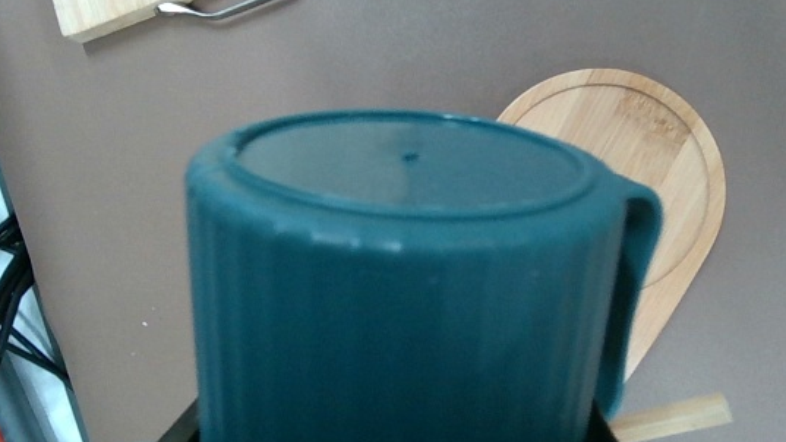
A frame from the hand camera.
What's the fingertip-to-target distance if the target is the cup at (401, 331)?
~9.5 cm
